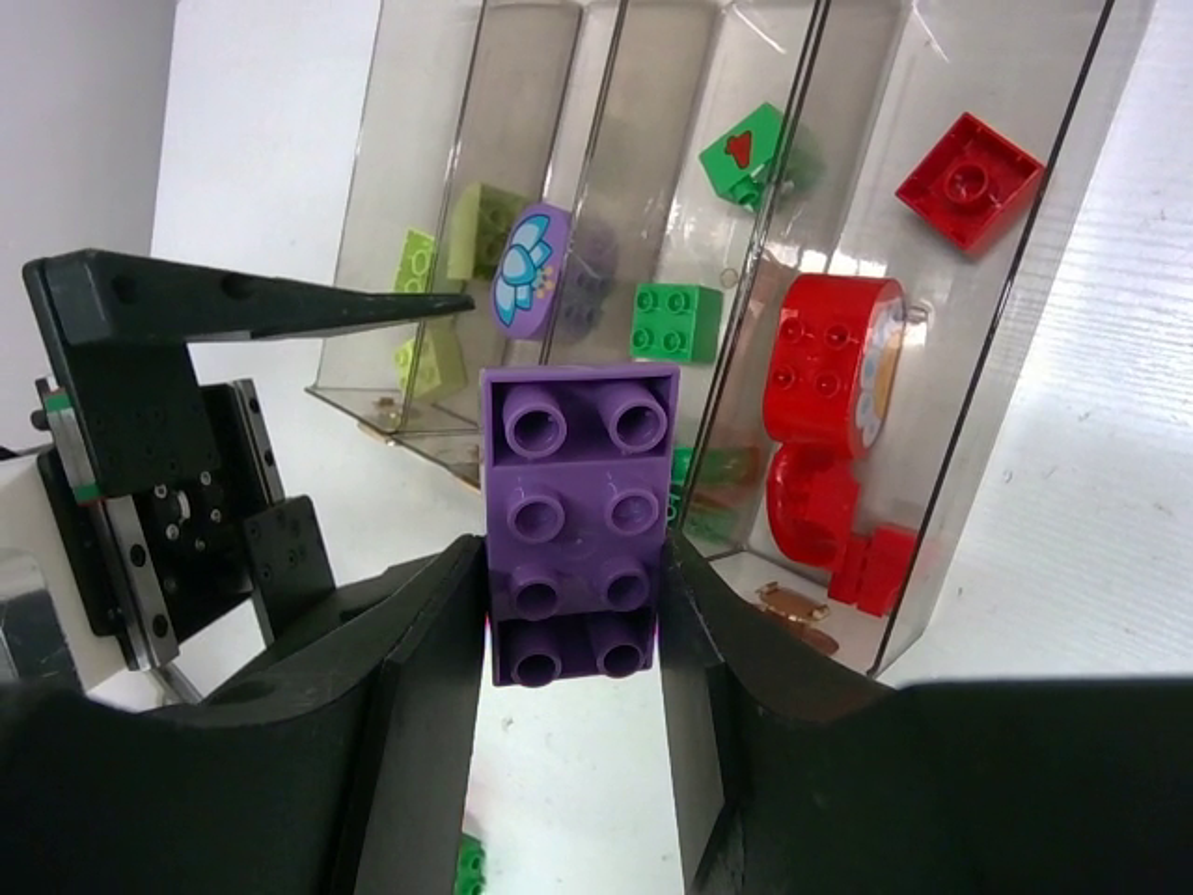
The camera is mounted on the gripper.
What width must the gripper clear to close on the purple brick at 578,437 in cm? Digits only.

3

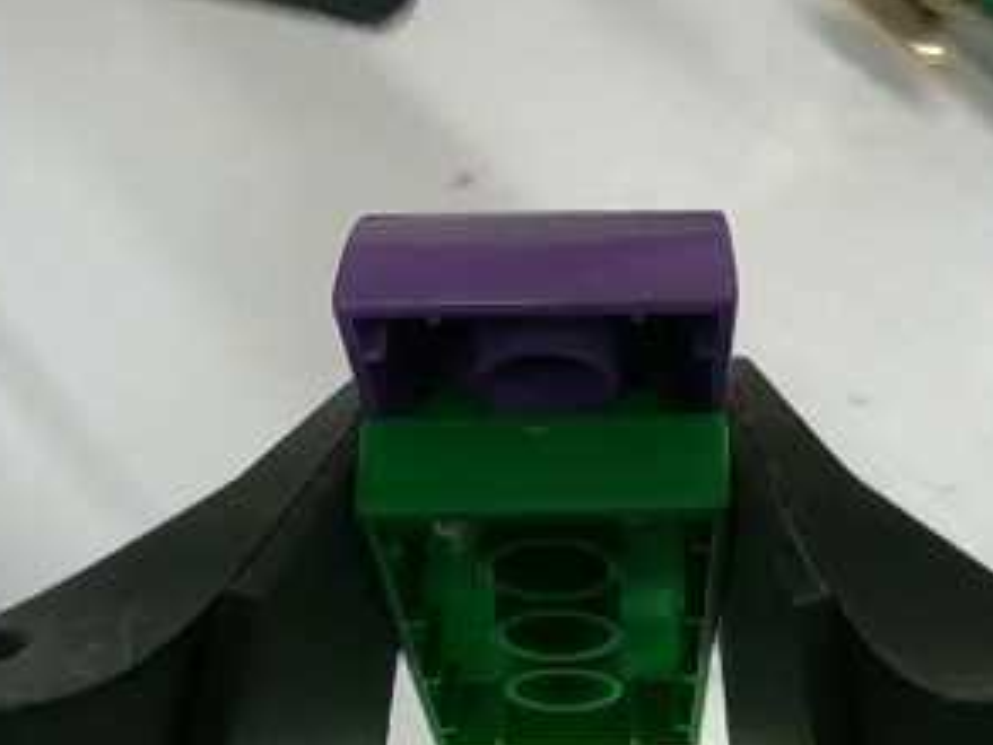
What width must the gripper clear to close on the purple lego at 510,313 in cm? Digits only.

2

